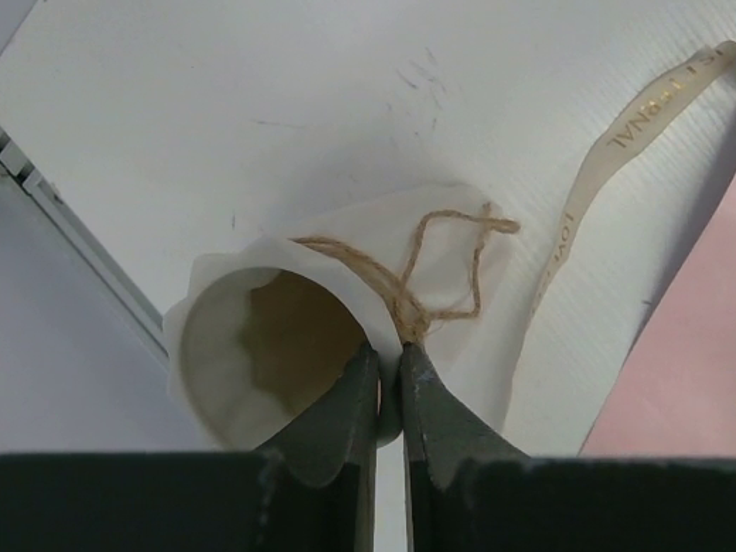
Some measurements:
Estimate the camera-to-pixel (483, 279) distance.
357 mm
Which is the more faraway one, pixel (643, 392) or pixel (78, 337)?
pixel (78, 337)
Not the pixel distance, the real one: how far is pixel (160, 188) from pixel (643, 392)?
368 mm
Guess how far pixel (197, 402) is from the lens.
159 mm
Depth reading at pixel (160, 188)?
418 mm
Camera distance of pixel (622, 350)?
350 mm
